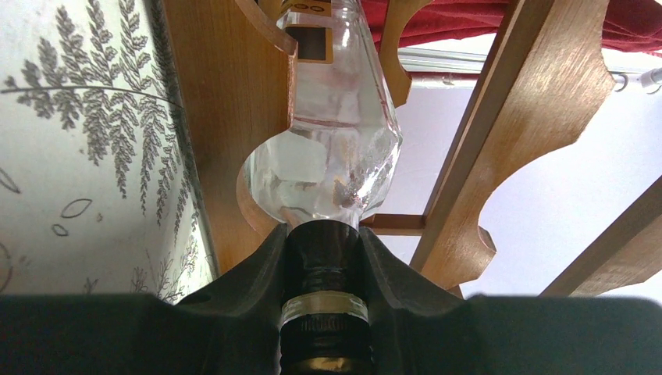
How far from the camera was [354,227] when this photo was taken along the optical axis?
0.14 meters

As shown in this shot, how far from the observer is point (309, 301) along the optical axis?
106mm

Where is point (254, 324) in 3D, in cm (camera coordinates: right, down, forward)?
(-1.8, 3.0, 7.5)

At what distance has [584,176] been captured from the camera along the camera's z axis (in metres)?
0.73

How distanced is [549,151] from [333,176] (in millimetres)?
87

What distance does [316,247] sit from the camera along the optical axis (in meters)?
0.12

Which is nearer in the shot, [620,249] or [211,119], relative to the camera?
[211,119]

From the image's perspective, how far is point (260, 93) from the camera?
0.371ft

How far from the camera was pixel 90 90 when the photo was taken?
70 mm

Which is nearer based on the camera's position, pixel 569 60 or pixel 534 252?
pixel 569 60

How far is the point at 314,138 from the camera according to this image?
141mm

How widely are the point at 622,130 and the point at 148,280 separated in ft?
3.08

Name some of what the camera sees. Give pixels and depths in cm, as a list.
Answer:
- reddish-brown wooden wine rack (515, 133): 12.8 cm

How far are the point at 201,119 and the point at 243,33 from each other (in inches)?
1.42

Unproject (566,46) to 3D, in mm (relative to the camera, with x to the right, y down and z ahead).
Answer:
(75, -46, 106)

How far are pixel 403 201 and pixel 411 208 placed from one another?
0.02 meters

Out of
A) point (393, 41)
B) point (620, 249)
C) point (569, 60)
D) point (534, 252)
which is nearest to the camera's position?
point (569, 60)

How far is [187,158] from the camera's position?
136 mm
